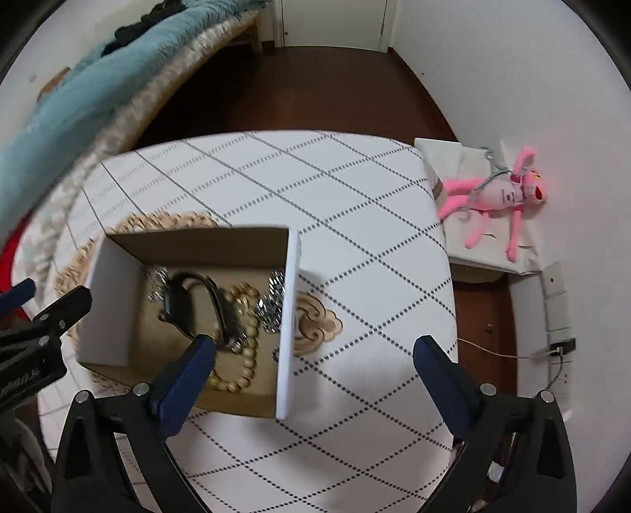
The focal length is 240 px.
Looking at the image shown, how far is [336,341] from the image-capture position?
0.199 metres

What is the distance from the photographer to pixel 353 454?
16.2 cm

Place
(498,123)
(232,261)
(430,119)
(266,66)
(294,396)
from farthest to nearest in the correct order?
(266,66)
(430,119)
(498,123)
(232,261)
(294,396)

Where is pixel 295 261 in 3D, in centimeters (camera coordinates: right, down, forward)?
(-1.1, -0.4, 14.9)

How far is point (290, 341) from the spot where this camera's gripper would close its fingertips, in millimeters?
15

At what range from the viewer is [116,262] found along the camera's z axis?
17.5 centimetres

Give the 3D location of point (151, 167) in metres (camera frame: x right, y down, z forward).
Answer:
(-0.235, -0.147, 0.273)

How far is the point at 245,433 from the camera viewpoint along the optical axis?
0.552 feet

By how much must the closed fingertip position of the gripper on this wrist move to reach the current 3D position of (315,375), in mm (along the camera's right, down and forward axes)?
(1, 53, 60)

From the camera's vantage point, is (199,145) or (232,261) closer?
(232,261)

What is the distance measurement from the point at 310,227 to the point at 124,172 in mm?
318

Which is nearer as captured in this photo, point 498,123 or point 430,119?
point 498,123

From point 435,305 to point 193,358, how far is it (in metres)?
0.207

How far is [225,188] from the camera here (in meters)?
0.255

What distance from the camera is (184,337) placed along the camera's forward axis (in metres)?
0.195

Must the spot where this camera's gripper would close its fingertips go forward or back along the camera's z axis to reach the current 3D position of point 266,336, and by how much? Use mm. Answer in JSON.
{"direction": "forward", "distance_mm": 68}

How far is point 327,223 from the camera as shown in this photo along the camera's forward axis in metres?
0.240

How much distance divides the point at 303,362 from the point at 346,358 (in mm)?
37

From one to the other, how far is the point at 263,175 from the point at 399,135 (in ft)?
3.128

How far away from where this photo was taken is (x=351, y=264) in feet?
0.736

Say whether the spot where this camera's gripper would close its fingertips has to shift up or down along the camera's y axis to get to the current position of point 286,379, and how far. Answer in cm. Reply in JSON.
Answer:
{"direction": "down", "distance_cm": 2.4}

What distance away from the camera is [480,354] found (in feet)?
1.953

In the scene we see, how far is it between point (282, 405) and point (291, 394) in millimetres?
72

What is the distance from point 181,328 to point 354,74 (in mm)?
1639

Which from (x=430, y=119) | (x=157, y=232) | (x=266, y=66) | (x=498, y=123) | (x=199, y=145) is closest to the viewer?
(x=157, y=232)

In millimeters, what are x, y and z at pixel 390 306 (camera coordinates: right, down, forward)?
(69, 34, 210)

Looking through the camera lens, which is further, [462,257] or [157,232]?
[462,257]
